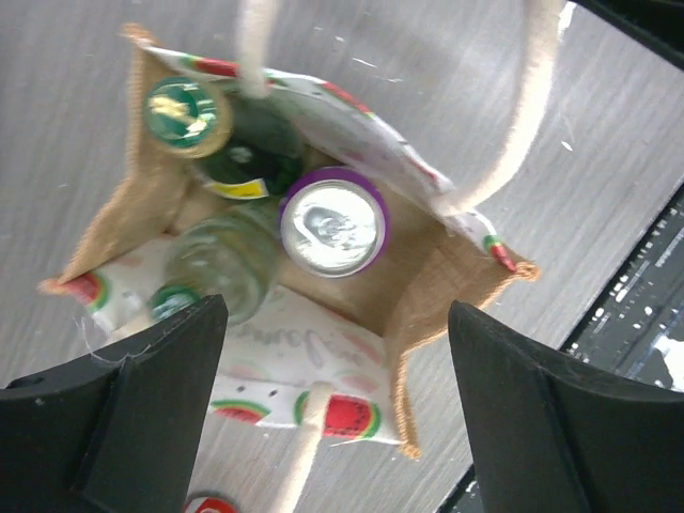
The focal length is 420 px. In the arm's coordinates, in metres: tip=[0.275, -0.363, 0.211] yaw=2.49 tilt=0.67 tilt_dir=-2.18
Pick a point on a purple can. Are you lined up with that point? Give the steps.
Purple can: at (333, 211)
Spot straight below the gripper: (341, 256)
Error right in the image: about -0.004 m
Error up in the image: about 0.026 m
Image right, in the arm's axes = (cos(yaw), sin(yaw)) = (cos(2.49), sin(2.49)) = (-0.795, 0.606)
Image up, in the arm's axes = (-sin(yaw), cos(yaw)) = (-0.606, -0.795)
Move = error right * image right + error up * image up = -0.004 * (-0.795, 0.606) + 0.026 * (-0.606, -0.795) = (-0.013, -0.023) m
New position = tip + move = (0.275, -0.363) + (-0.013, -0.023) = (0.262, -0.386) m
Length of the move = sqrt((-0.013)^2 + (-0.023)^2) = 0.026 m
Lined up (within 0.02 m)? 0.026 >= 0.02, so no
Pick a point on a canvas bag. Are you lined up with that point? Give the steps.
Canvas bag: at (423, 261)
Spot straight below the gripper: (341, 256)
Error right in the image: about 0.065 m
Error up in the image: about -0.026 m
Image right, in the arm's axes = (cos(yaw), sin(yaw)) = (cos(2.49), sin(2.49)) = (-0.795, 0.606)
Image up, in the arm's axes = (-sin(yaw), cos(yaw)) = (-0.606, -0.795)
Move = error right * image right + error up * image up = 0.065 * (-0.795, 0.606) + (-0.026) * (-0.606, -0.795) = (-0.036, 0.060) m
New position = tip + move = (0.275, -0.363) + (-0.036, 0.060) = (0.239, -0.303) m
Length of the move = sqrt((-0.036)^2 + 0.060^2) = 0.070 m
Lined up (within 0.02 m)? 0.070 >= 0.02, so no
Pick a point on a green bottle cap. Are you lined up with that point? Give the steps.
Green bottle cap: at (186, 114)
Spot straight below the gripper: (341, 256)
Error right in the image: about -0.053 m
Error up in the image: about 0.066 m
Image right, in the arm's axes = (cos(yaw), sin(yaw)) = (cos(2.49), sin(2.49)) = (-0.795, 0.606)
Image up, in the arm's axes = (-sin(yaw), cos(yaw)) = (-0.606, -0.795)
Move = error right * image right + error up * image up = -0.053 * (-0.795, 0.606) + 0.066 * (-0.606, -0.795) = (0.002, -0.085) m
New position = tip + move = (0.275, -0.363) + (0.002, -0.085) = (0.277, -0.448) m
Length of the move = sqrt(0.002^2 + (-0.085)^2) = 0.085 m
Lined up (within 0.02 m)? 0.085 >= 0.02, so no
